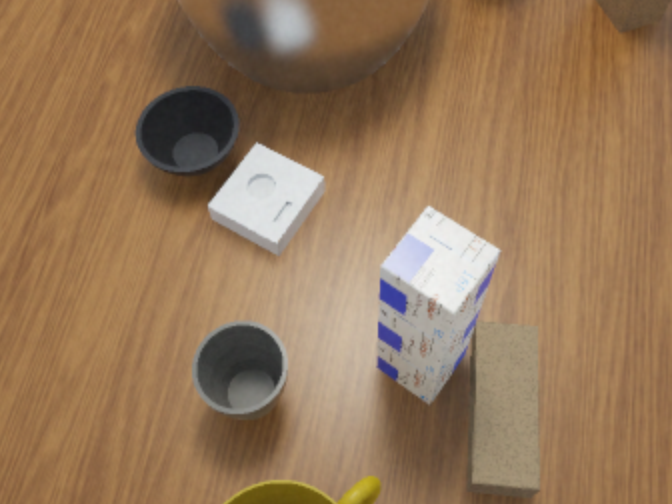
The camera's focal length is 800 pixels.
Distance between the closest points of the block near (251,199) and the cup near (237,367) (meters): 0.082
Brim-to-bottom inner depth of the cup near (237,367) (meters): 0.059
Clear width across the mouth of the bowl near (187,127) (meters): 0.073
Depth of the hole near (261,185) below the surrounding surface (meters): 0.007
